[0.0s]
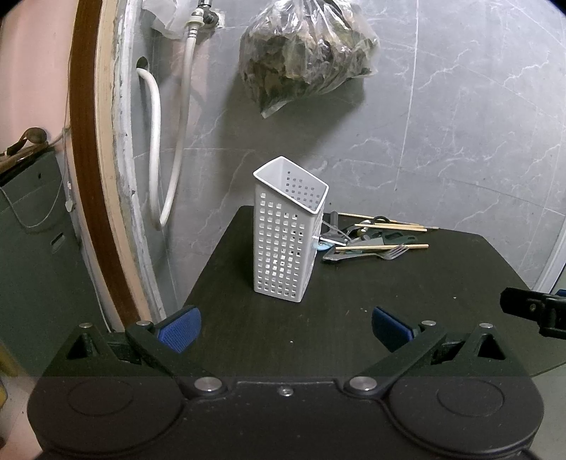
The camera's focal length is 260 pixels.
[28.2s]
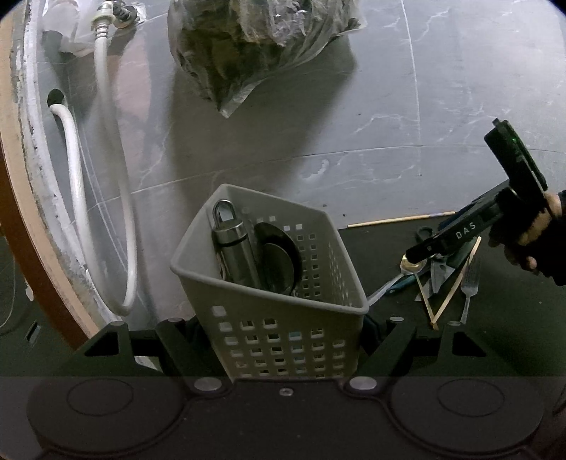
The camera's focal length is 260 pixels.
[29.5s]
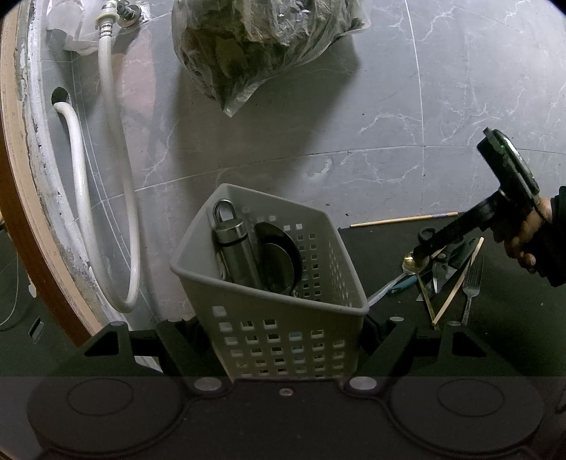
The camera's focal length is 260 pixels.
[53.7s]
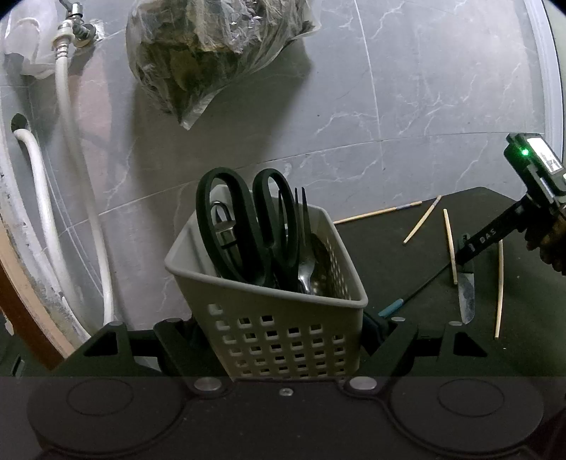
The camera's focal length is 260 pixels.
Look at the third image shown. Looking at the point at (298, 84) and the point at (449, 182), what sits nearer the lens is the point at (298, 84).
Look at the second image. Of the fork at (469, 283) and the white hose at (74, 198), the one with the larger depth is the fork.
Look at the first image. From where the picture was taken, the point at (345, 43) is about 348 millimetres away.
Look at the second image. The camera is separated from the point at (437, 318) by 250 millimetres.
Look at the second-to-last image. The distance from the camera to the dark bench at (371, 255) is 387 millimetres.
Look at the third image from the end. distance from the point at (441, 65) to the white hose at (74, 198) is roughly 605 millimetres
